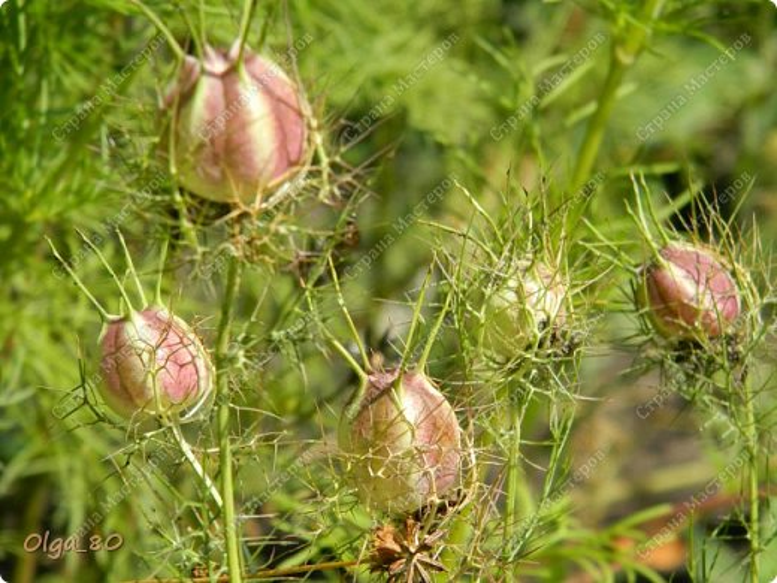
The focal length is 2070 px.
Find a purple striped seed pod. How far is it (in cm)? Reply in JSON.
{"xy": [236, 126], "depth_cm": 36.6}
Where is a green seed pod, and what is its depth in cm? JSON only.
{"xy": [525, 310], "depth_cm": 41.3}
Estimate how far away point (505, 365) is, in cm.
41.7
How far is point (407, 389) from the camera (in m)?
0.390
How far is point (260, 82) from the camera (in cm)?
37.0
